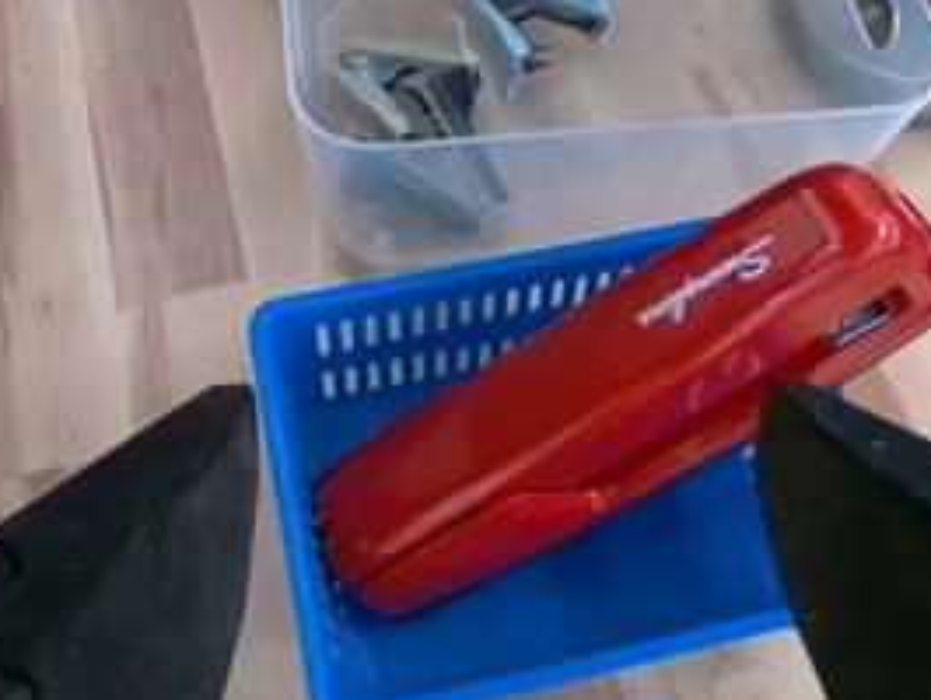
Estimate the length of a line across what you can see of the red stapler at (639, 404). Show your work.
Real span ≈ 4.9 cm
Edge pixels: (581, 303), (678, 473)
Apparent span = √((678 - 581)² + (473 - 303)²) = 196 px
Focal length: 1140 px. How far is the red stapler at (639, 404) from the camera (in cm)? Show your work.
Depth = focal length · real span / apparent span = 1140 · 4.9 / 196 = 28.5 cm
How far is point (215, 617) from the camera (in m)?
0.090
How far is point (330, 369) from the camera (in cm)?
33.2
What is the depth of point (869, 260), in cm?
24.4
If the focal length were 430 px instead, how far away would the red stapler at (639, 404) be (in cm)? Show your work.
Depth = focal length · real span / apparent span = 430 · 4.9 / 196 = 10.8 cm
